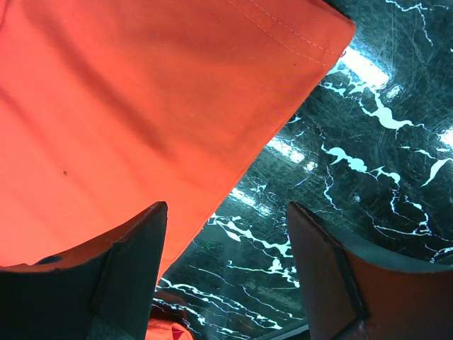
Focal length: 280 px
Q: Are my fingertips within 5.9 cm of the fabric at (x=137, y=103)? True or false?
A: false
